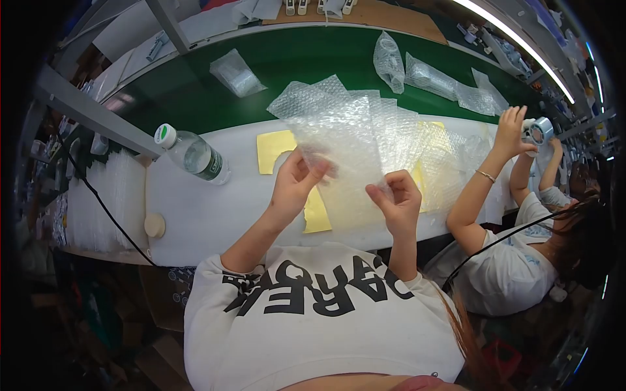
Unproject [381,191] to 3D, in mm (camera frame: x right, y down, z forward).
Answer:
(83, -9, 268)

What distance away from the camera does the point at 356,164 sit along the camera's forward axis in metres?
0.250

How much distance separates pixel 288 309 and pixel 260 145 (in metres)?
0.357

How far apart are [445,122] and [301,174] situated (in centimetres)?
47.2

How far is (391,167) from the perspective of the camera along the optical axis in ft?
1.298

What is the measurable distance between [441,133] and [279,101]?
0.443 meters

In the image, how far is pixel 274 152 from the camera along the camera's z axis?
443 mm

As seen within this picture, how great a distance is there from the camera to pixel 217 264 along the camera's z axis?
0.991 feet

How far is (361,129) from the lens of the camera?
0.747 ft

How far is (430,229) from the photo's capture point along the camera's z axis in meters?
0.437

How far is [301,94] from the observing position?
44.8cm

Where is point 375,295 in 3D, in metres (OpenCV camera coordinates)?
(0.070, 0.128, 0.235)

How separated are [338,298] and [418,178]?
0.353 meters

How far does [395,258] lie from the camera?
1.020ft

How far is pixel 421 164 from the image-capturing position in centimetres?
43.4

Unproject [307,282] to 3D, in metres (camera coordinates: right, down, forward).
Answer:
(-0.019, 0.115, 0.254)
